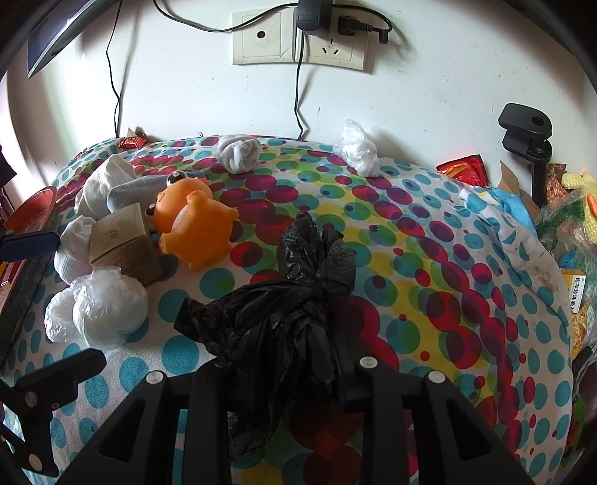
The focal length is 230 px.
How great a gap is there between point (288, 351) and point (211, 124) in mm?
353

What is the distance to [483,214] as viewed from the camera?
17.7 centimetres

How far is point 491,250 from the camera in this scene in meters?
0.17

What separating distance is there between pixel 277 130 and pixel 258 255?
8.86 inches

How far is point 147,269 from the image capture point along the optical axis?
0.413 feet

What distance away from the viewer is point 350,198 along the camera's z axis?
0.21m

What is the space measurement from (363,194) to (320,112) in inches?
5.69

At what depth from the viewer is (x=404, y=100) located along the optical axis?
217mm

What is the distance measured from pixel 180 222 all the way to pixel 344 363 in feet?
0.38

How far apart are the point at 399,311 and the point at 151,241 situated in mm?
164

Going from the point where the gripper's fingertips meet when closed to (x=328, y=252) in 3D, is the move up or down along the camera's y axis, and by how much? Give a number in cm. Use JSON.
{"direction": "up", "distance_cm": 3.9}

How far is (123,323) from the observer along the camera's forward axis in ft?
0.33

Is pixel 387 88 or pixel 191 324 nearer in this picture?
pixel 191 324

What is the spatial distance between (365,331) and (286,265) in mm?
62

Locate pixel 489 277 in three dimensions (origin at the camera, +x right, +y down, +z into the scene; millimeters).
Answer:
(176, 18, 151)

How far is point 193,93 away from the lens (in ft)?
0.84

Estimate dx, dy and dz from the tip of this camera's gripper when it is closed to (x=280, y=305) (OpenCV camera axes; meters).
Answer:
(-0.007, -0.017, -0.035)

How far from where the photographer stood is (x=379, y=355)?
0.12m

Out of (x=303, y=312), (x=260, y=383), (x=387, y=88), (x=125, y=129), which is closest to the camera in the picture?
(x=260, y=383)

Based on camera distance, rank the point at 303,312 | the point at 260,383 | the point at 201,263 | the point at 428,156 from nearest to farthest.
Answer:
the point at 260,383
the point at 303,312
the point at 201,263
the point at 428,156

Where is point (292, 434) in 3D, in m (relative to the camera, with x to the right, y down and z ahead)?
(-0.001, 0.088, 0.089)

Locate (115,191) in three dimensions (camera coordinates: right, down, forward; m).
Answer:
(-0.154, -0.057, 0.147)

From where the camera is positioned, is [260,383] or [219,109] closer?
[260,383]

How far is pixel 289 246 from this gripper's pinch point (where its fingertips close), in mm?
44

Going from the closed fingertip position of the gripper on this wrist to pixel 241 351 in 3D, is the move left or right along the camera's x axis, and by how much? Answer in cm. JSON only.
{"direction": "left", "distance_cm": 2.1}

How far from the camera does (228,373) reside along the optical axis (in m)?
0.07

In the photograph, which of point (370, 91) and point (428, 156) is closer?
point (370, 91)
